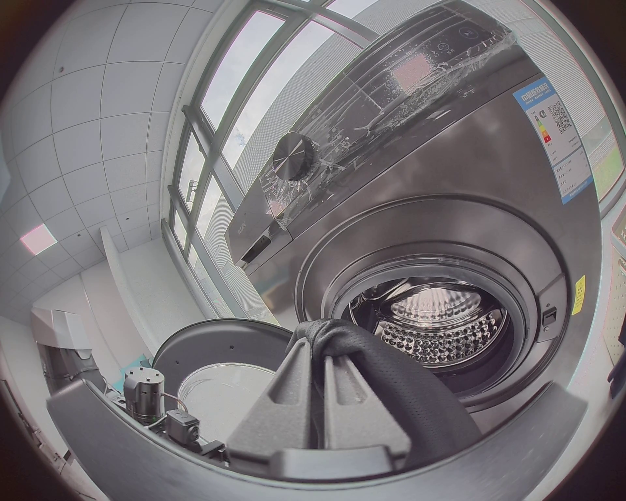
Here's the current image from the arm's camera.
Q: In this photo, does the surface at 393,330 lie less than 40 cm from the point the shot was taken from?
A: No.
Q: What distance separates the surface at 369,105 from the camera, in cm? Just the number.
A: 12.7
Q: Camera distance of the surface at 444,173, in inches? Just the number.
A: 4.8
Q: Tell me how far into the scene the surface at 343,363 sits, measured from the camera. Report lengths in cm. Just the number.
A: 6.9
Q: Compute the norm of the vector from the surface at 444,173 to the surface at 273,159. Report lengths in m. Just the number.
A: 0.197
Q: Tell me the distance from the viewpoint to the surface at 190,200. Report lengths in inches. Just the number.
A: 81.2
